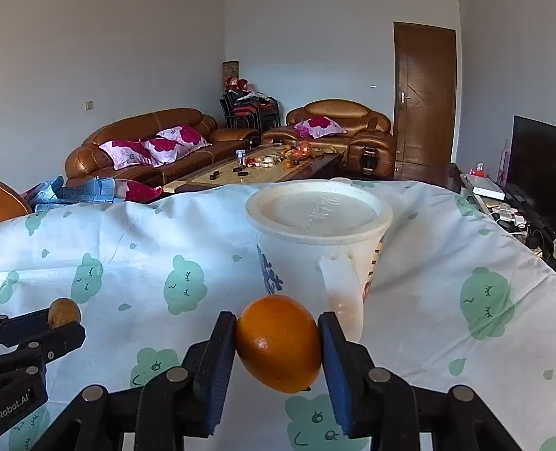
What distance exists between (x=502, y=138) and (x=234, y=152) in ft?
8.931

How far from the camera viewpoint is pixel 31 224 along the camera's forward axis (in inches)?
11.26

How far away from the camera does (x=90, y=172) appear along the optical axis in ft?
6.739

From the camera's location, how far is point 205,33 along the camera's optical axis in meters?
3.513

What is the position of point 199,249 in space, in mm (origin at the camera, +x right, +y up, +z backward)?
(-78, -23, -279)

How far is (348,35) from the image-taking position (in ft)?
10.854

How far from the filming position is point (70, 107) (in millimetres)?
2056

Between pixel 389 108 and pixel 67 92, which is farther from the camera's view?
pixel 389 108

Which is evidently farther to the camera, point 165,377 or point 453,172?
point 453,172

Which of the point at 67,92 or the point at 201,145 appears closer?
the point at 67,92

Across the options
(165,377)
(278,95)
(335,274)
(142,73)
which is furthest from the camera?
(278,95)

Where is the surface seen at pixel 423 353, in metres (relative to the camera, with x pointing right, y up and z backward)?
(0.104, -0.089, -0.170)

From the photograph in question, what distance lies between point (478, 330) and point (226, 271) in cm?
22.5

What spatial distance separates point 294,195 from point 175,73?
3852 mm

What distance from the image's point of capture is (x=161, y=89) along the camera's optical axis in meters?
3.076

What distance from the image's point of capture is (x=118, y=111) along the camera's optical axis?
8.516ft

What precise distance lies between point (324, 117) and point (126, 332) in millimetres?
3506

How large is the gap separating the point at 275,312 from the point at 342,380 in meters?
0.040

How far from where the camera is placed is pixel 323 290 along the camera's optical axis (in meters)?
0.166

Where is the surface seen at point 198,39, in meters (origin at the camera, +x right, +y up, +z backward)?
(-1.136, 2.733, -3.435)

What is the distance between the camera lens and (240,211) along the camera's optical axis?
29.9 cm

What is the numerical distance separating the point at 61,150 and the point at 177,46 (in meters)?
2.091

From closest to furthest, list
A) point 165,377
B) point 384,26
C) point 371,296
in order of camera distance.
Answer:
point 165,377, point 371,296, point 384,26
